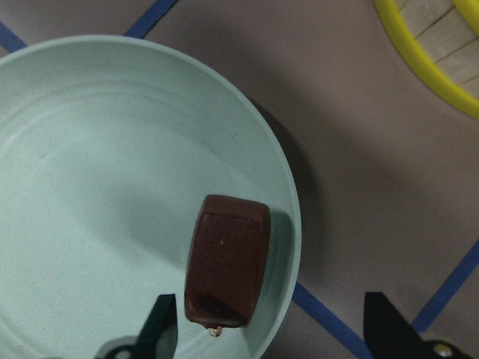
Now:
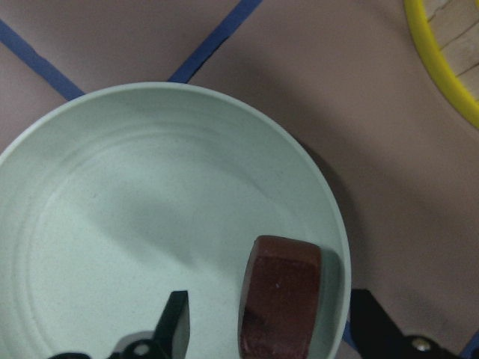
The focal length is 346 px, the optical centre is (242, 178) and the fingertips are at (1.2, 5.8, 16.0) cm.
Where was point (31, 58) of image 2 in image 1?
out of view
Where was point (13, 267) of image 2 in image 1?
out of view
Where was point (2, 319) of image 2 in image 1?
out of view
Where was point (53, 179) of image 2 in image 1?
out of view
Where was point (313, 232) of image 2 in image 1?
[266, 195]
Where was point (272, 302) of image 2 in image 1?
[217, 259]
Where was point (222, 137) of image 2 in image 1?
[176, 97]
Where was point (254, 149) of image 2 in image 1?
[207, 110]
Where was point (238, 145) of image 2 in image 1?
[192, 105]
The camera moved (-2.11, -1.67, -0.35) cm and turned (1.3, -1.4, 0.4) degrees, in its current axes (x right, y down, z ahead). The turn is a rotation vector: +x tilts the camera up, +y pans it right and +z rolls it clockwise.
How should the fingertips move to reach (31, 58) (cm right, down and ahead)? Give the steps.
In image 1: out of view, so can't triangulate
Depth ~ 20.1 cm
Right of the camera = (x - centre x) * depth / focal length = (31 - 242) * 20.1 / 346 = -12.3 cm
Down from the camera = (y - centre y) * depth / focal length = (58 - 178) * 20.1 / 346 = -7.0 cm
From the fingertips = (right, down, depth) - fingertips = (-12.3, -7.0, 20.1) - (1.2, 5.8, 16.0) = (-13.5, -12.8, 4.1) cm
Between the fingers? no
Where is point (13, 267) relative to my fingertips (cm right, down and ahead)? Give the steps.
In image 1: out of view, so can't triangulate
Depth ~ 18.4 cm
Right of the camera = (x - centre x) * depth / focal length = (13 - 242) * 18.4 / 346 = -12.2 cm
Down from the camera = (y - centre y) * depth / focal length = (267 - 178) * 18.4 / 346 = 4.7 cm
From the fingertips = (right, down, depth) - fingertips = (-12.2, 4.7, 18.4) - (1.2, 5.8, 16.0) = (-13.4, -1.1, 2.4) cm
Between the fingers? no
